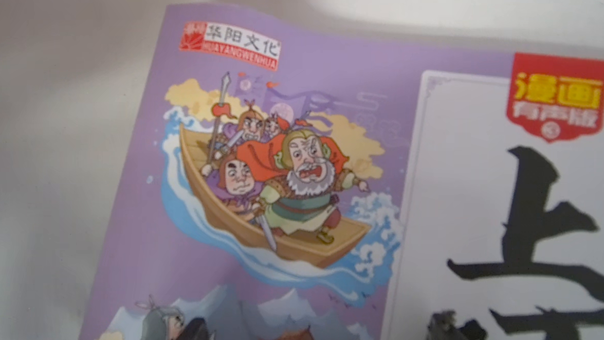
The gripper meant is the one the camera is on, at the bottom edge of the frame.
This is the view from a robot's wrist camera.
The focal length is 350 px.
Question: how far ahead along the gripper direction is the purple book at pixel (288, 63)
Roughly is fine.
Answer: Close to 5cm.

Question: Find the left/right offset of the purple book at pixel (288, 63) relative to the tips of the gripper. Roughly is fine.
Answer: Estimate: 1cm to the left.

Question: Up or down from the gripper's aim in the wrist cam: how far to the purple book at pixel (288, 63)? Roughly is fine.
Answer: Roughly 6cm up.

